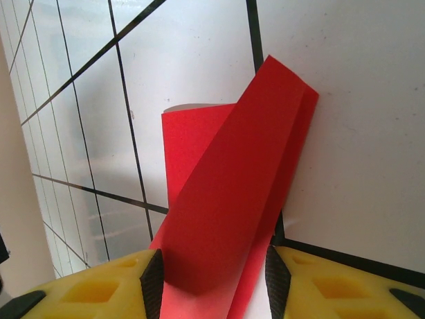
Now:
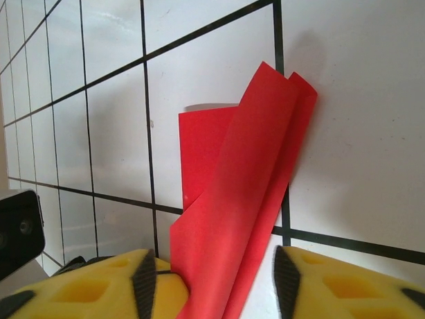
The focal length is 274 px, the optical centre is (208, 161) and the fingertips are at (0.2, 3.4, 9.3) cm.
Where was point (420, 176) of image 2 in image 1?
out of view
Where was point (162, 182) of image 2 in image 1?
[149, 179]
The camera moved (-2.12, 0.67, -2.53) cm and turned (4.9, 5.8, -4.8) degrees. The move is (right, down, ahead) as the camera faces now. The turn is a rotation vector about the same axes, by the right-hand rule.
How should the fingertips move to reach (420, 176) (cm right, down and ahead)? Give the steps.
In image 1: out of view, so can't triangulate
Depth ≈ 8.4 cm
Right of the camera = (x − centre x) × depth ÷ focal length = (420 − 208) × 8.4 ÷ 274 = 6.5 cm
Down from the camera = (y − centre y) × depth ÷ focal length = (176 − 161) × 8.4 ÷ 274 = 0.5 cm
Offset = (right, down, depth) − fingertips = (6.5, 0.5, 8.4) − (0.2, 3.4, 9.3) = (6.3, -2.9, -0.9) cm
Would closing now pinch that exact spot? no
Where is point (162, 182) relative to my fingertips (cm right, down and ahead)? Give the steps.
In image 1: (149, 179)
Lens distortion: small
Corrected for the turn = (149, 179) rotated by (-4.9, -5.8, 4.8) degrees = (116, 197)
Parallax in x = 116 − 162 = -46 px
Pixels from centre = 116 − 208 = -92 px
Depth = (focal length × move right − pixels from centre × move ahead) ÷ parallax = (274 × (-2.12) − (-92) × (-2.53)) ÷ (-46) = (-580.88 − 232.76) ÷ (-46) = -813.64 ÷ (-46) = 17.7 cm
Right of the camera = (x − centre x) × depth ÷ focal length = (162 − 208) × 17.7 ÷ 274 = -3.0 cm
Down from the camera = (y − centre y) × depth ÷ focal length = (182 − 161) × 17.7 ÷ 274 = 1.4 cm
Offset = (right, down, depth) − fingertips = (-3.0, 1.4, 17.7) − (0.2, 3.4, 9.3) = (-3.2, -2.0, 8.4) cm
Would closing now pinch that exact spot? no
